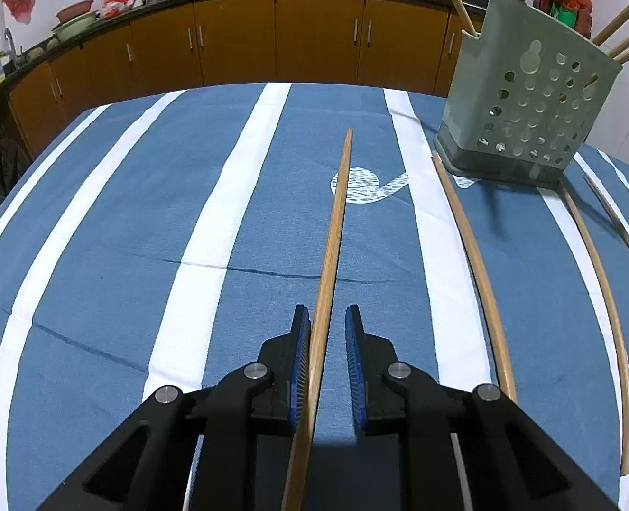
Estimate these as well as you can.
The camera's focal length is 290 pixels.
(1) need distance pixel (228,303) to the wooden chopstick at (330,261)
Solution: 2.2 in
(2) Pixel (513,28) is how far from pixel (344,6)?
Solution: 47.6 in
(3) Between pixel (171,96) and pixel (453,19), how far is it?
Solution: 50.9 in
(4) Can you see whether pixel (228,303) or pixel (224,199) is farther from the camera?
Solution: pixel (224,199)
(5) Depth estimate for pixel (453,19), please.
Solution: 34.0 in
